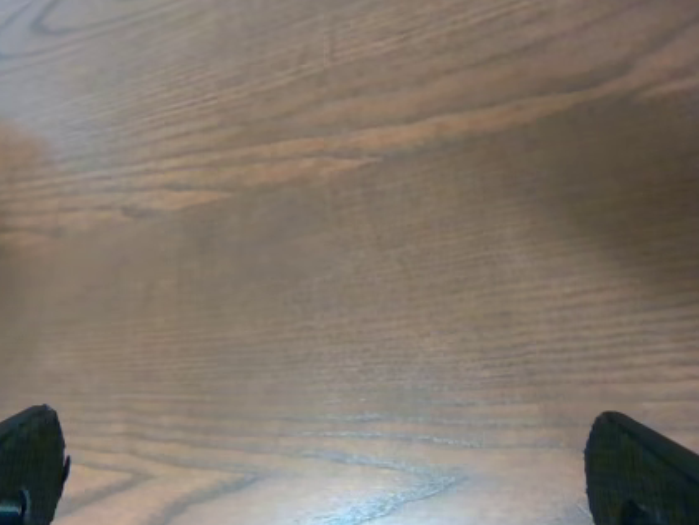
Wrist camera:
### At what distance from the camera does the surface at (276, 374) appear, in cm?
Roughly 31.6 cm

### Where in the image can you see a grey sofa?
Not in the image

### Find the wooden table. Give the pixel, then the depth in cm.
(424, 243), 30.4 cm

